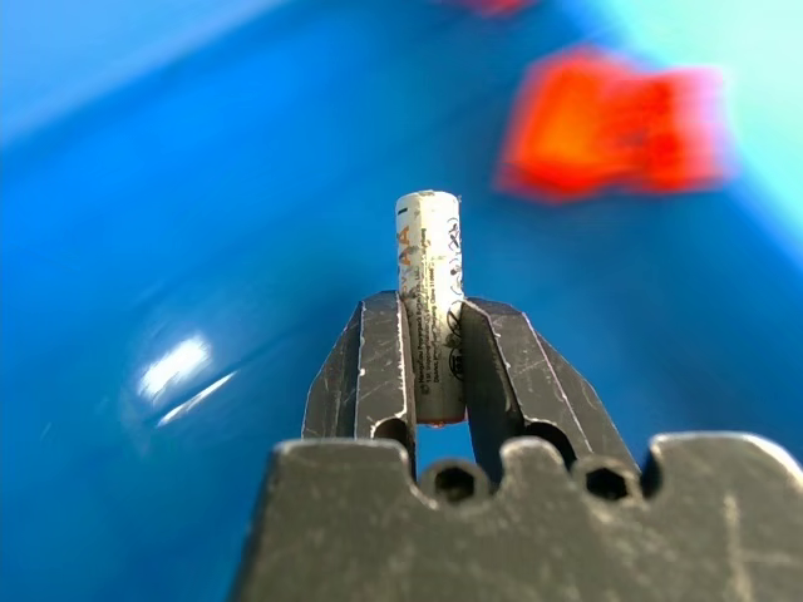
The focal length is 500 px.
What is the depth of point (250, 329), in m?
0.125
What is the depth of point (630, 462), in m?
0.062
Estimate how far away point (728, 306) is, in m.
0.127
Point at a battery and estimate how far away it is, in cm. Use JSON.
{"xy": [429, 269], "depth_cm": 10.1}
